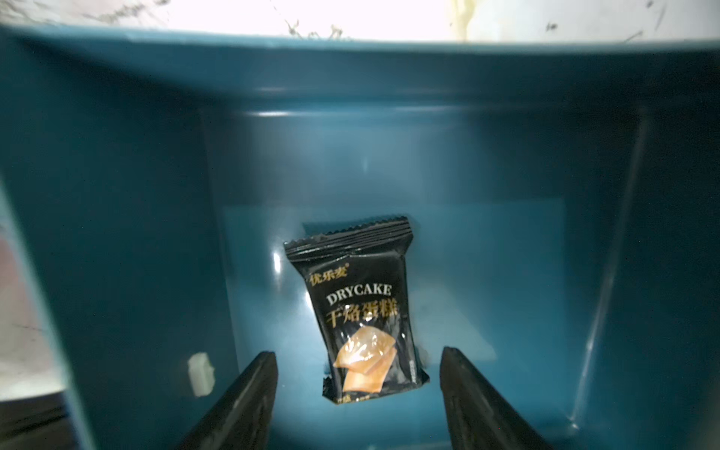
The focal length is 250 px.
How far back from the lens is the black packet located at (348,263)? Answer in a sentence.
The camera depth at the black packet located at (348,263) is 106 mm.

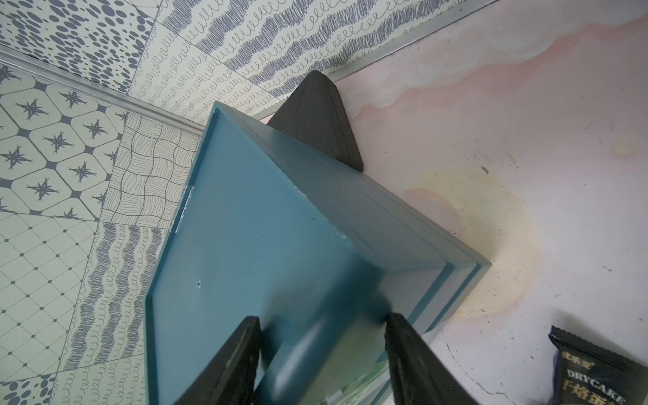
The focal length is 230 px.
How far back from the lens is the black cookie packet located at (588,381)? Answer in a sentence.
The camera depth at the black cookie packet located at (588,381) is 162 mm.

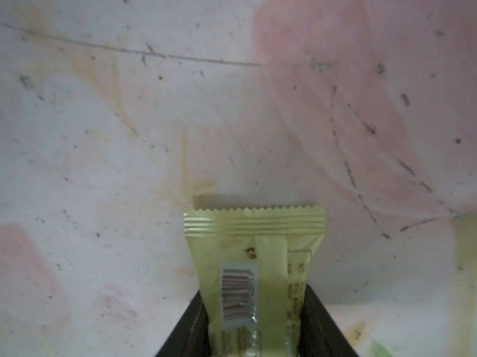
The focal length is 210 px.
How far back from the lens is the barcode-side-up packet located at (252,247)? Answer in a sentence.
The camera depth at the barcode-side-up packet located at (252,247) is 70 mm.

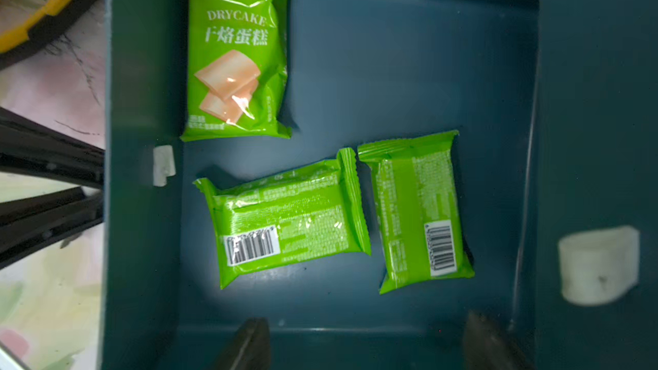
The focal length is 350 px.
How far back from the lens is the green packet located at (237,18)? Answer in a sentence.
The camera depth at the green packet located at (237,18) is 165 mm.

